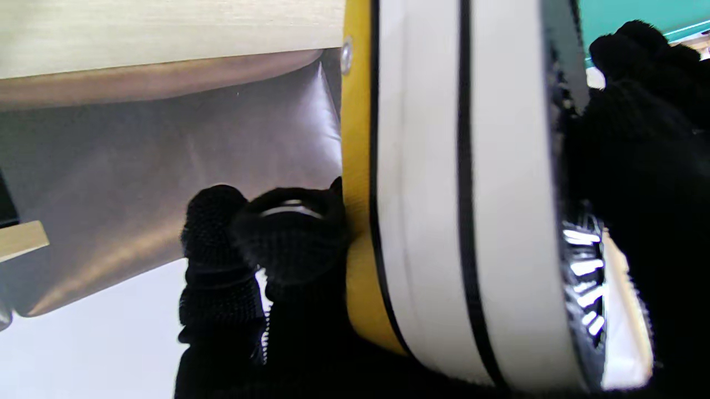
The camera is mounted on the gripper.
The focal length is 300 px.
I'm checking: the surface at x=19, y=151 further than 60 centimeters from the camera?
no

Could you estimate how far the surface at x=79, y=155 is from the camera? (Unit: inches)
12.3 inches

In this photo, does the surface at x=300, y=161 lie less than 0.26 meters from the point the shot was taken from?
no

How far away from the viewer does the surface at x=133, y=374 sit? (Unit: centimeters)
31.5 centimeters

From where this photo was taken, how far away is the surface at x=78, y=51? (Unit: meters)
0.254 meters

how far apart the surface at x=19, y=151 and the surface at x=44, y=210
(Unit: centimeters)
6.1 centimeters

